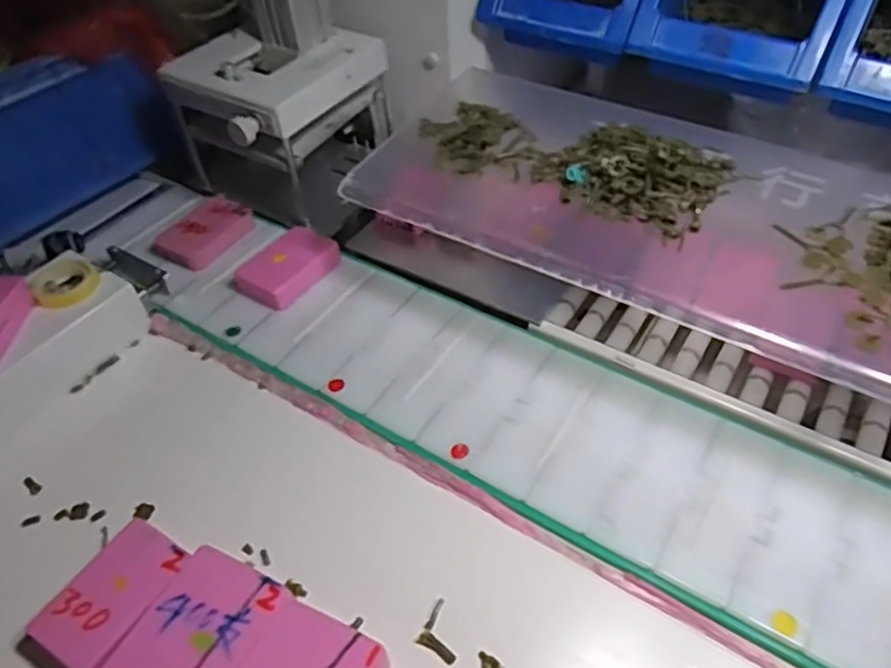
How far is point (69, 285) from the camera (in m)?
0.450
